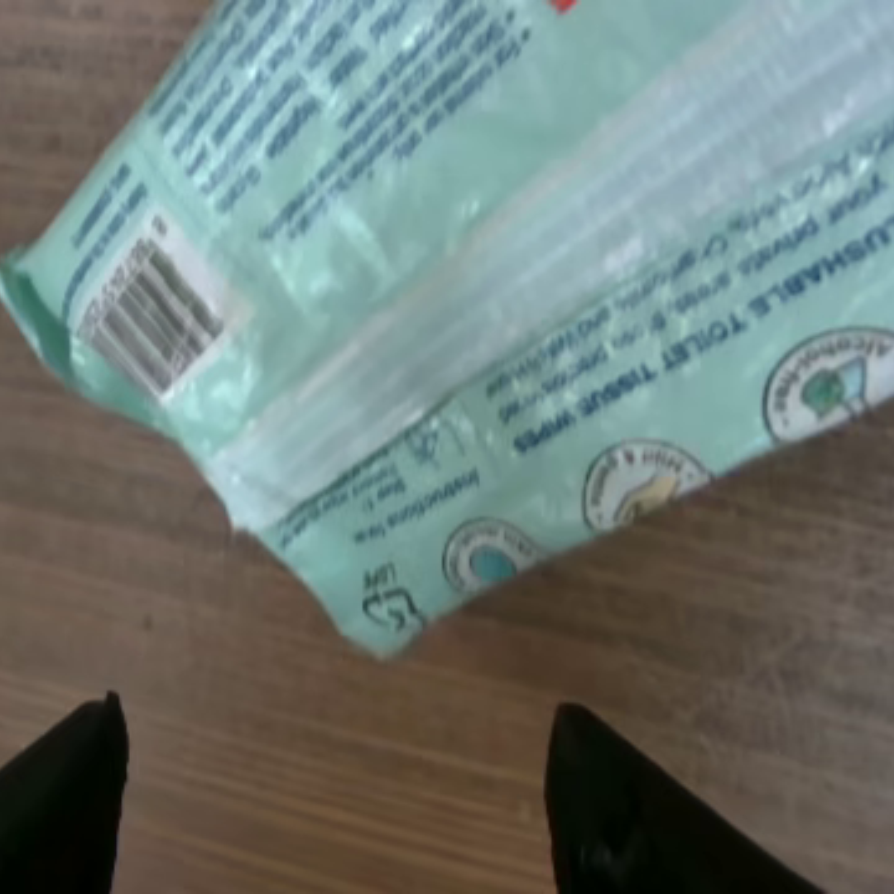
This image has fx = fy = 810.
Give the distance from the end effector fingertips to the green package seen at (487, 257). 58 mm
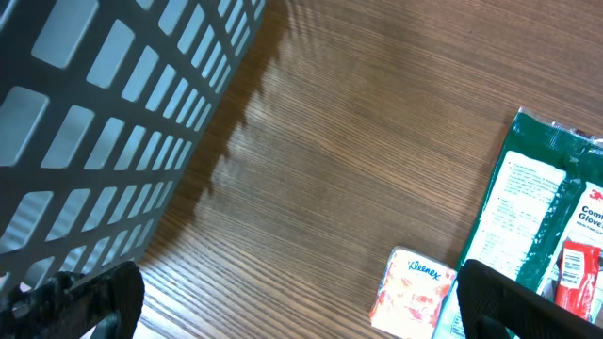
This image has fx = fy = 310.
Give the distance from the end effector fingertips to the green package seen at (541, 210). 284 mm
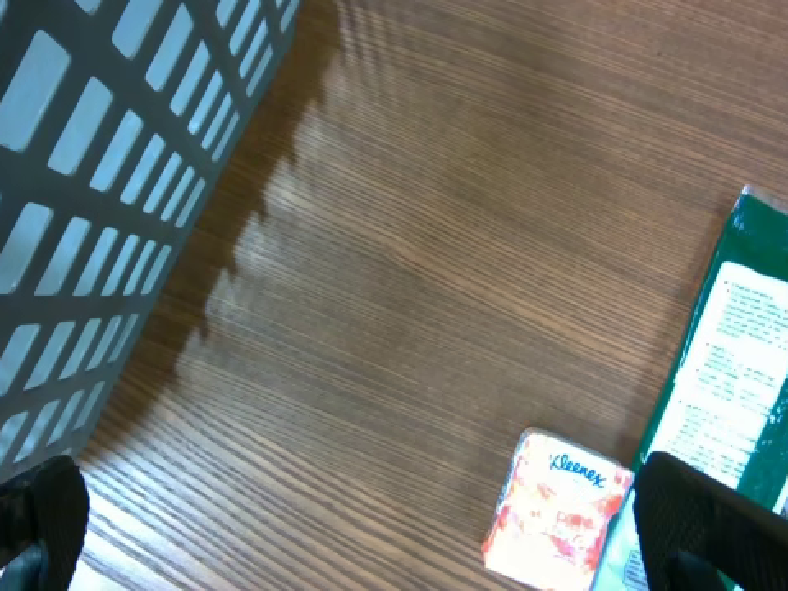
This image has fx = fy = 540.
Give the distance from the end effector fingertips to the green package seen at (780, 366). 284 mm
